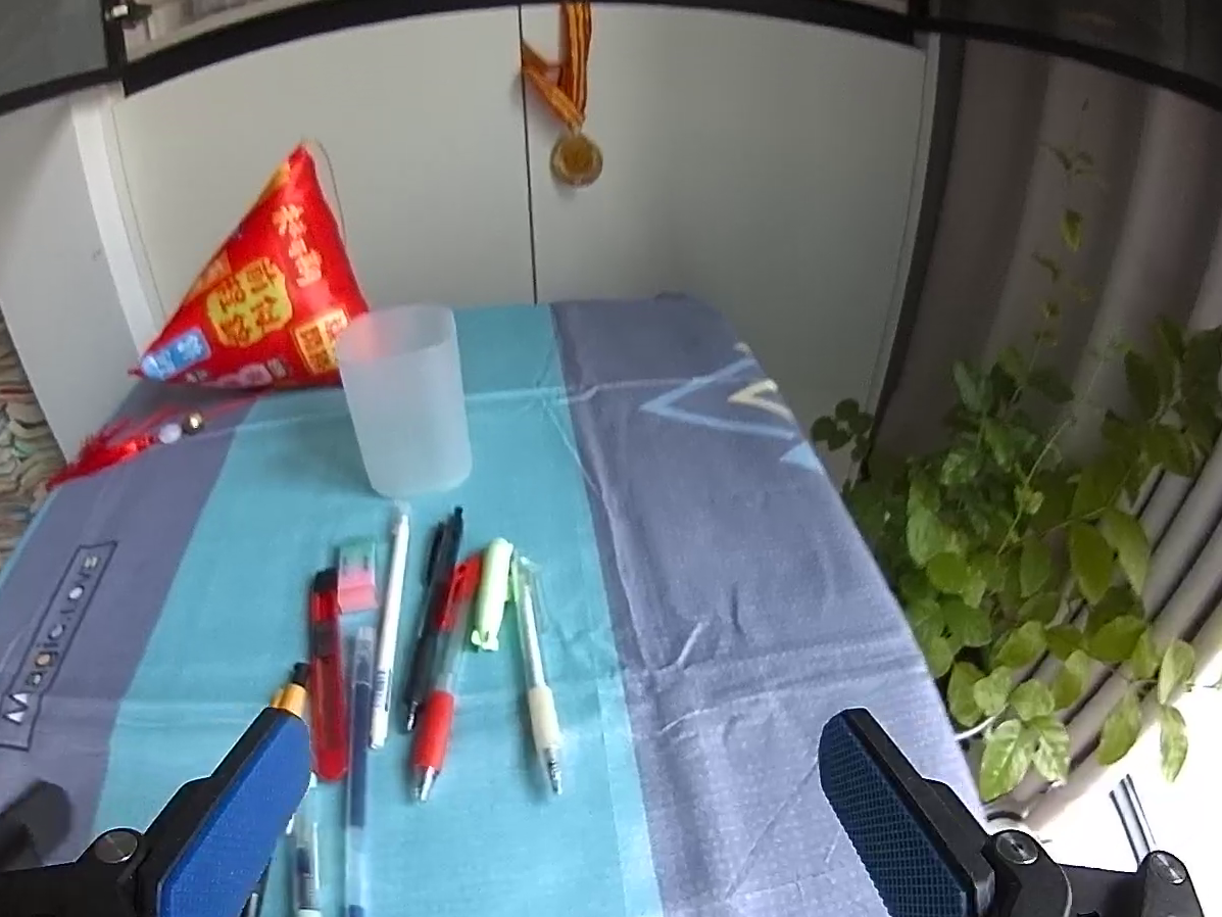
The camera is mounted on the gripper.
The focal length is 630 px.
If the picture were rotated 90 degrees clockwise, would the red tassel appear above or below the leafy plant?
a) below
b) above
b) above
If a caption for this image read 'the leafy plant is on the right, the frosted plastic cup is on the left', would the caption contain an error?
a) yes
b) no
b) no
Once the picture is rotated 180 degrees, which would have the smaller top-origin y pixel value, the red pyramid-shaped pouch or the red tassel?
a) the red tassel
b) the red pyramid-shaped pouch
a) the red tassel
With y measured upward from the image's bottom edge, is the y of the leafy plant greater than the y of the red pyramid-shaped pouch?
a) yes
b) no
b) no
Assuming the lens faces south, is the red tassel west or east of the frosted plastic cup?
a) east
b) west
a) east
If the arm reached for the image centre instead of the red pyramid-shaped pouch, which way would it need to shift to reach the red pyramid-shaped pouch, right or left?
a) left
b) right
a) left
